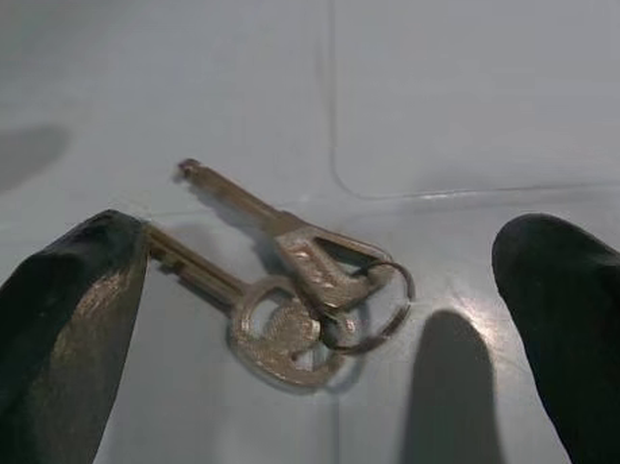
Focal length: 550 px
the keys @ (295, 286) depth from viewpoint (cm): 12.0
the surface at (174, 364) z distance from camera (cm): 11.1
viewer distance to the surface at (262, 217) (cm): 13.0
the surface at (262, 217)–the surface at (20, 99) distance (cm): 8.1
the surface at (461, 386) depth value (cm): 11.3
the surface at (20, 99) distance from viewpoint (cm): 14.9
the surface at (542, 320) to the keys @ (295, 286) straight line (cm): 5.0
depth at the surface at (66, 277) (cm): 7.0
